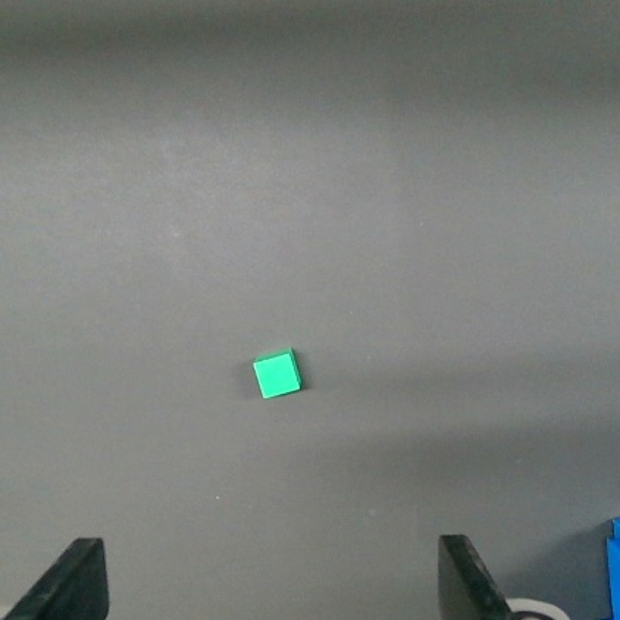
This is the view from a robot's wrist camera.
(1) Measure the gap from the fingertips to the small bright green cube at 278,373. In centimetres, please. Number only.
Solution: 36.8
